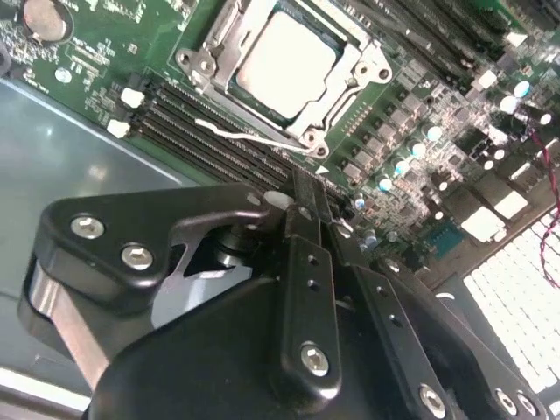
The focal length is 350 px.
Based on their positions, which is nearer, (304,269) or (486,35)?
(304,269)

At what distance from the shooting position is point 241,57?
18.3 cm

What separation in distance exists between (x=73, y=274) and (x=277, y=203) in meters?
0.076

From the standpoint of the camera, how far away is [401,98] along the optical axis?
0.200 m

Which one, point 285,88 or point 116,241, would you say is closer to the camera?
point 116,241

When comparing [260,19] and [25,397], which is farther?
[260,19]

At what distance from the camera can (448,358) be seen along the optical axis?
9.2cm

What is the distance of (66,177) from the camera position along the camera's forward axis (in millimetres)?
205

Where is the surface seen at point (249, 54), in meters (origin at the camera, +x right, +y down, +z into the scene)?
(-0.015, -0.081, 0.182)

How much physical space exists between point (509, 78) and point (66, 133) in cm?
25.5

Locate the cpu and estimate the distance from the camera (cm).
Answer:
(284,61), 18.3 cm

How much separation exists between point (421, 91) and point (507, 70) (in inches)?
1.84

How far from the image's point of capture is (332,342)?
0.068m

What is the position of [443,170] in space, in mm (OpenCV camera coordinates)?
(107, -25, 223)

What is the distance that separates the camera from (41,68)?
19.3 cm

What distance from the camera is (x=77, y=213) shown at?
72mm

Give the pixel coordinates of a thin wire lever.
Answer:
[241,135]

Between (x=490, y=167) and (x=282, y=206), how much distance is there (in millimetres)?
154

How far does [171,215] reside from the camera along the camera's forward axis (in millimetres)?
86
